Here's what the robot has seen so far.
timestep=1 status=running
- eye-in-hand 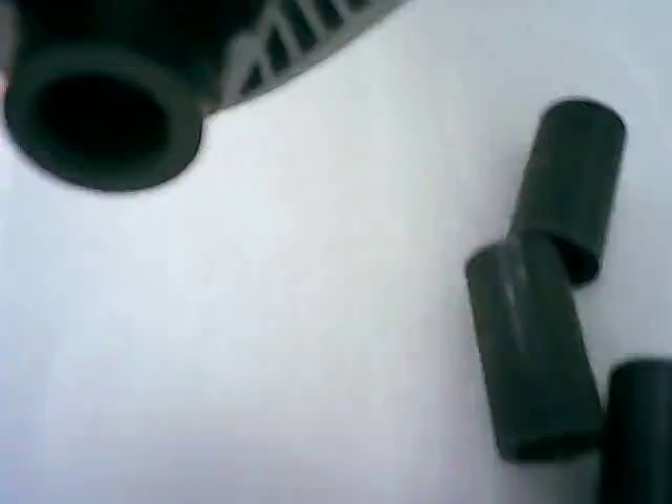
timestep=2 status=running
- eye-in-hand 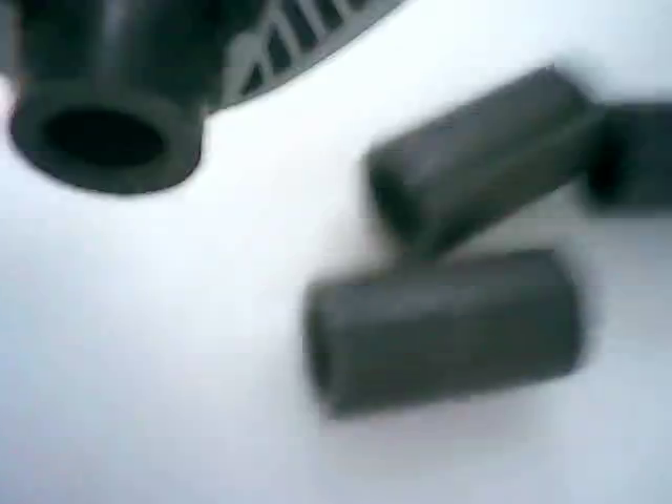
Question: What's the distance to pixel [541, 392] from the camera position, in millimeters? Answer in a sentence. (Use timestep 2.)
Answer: The depth at pixel [541, 392] is 209 millimeters.

